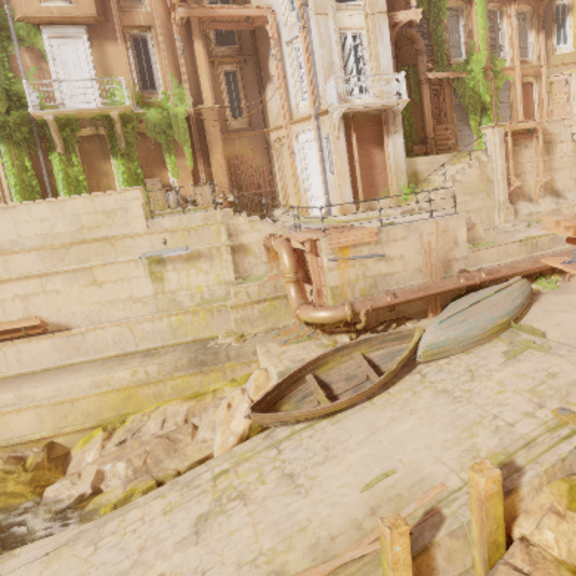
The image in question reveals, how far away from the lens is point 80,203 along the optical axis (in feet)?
55.6

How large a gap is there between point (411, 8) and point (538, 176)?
10.2 m

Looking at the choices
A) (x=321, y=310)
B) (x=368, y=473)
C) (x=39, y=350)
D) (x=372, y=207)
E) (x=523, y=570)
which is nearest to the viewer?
(x=523, y=570)

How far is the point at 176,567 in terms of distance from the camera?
10.0 metres

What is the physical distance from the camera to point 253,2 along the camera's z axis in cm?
2305

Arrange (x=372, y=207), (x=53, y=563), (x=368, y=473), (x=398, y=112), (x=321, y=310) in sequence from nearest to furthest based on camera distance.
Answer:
(x=368, y=473) < (x=53, y=563) < (x=321, y=310) < (x=398, y=112) < (x=372, y=207)

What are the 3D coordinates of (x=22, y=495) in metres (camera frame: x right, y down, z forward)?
(-7.33, 5.81, 14.95)

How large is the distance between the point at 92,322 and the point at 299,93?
1344 centimetres

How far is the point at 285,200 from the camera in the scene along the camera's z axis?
979 inches

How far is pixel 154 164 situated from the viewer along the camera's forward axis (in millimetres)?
22258

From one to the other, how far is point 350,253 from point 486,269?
5.14 metres

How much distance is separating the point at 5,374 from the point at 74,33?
13.8 metres

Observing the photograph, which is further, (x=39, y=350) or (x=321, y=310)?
(x=39, y=350)

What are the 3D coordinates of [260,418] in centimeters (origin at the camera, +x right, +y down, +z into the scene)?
(-60, 333, 1262)

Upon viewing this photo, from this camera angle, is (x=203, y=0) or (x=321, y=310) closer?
(x=321, y=310)

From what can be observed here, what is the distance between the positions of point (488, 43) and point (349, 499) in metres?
24.6

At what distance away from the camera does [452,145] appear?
24341 mm

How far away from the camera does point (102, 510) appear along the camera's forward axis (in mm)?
13994

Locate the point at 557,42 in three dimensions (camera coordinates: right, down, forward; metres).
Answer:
(16.34, -14.90, 25.81)

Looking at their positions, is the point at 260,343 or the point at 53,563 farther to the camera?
the point at 260,343

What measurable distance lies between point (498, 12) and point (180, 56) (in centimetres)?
1751

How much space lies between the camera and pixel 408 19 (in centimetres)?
1990

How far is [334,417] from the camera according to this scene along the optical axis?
12.8m
